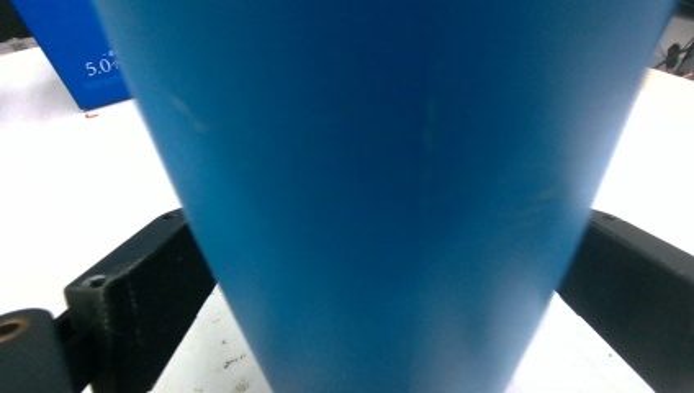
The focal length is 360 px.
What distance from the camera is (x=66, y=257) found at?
174 mm

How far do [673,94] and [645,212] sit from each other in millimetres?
141

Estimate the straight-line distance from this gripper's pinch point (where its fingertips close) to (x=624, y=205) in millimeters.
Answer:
145

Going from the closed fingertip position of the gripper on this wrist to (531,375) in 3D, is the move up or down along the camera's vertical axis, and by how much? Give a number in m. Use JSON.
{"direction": "down", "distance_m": 0.053}

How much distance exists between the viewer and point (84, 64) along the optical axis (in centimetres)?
26.8

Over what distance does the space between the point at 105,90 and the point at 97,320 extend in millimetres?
292

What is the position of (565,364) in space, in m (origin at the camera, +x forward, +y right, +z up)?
(0.123, 0.077, -0.059)

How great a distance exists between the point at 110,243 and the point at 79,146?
11.3 centimetres

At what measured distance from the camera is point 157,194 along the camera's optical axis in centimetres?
20.5

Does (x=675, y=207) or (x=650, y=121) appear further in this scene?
(x=650, y=121)

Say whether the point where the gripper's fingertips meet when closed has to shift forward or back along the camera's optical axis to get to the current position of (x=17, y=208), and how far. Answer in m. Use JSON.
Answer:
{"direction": "forward", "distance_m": 0.091}

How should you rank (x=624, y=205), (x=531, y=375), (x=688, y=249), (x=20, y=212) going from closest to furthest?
(x=531, y=375) < (x=688, y=249) < (x=624, y=205) < (x=20, y=212)

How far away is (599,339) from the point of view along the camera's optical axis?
0.423 ft

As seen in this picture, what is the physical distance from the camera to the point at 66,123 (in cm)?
27.3

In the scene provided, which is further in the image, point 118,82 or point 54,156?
point 118,82

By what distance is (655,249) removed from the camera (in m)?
0.070

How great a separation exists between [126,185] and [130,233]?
0.144ft

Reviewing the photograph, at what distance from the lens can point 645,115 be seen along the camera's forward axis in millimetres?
232

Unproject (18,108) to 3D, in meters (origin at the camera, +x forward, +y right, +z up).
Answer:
(0.296, -0.274, 0.074)

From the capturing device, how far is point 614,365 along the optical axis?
0.399 feet

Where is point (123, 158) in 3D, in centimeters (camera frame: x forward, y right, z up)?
(23.4, -14.7, 2.6)

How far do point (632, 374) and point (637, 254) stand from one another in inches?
2.94

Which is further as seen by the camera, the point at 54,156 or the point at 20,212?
the point at 54,156

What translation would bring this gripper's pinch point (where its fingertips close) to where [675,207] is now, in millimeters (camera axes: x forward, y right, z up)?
(61, 153, 3)

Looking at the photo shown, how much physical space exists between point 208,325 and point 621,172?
22.2 centimetres

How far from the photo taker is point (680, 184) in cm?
18.4

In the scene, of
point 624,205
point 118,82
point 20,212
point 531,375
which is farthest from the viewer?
point 118,82
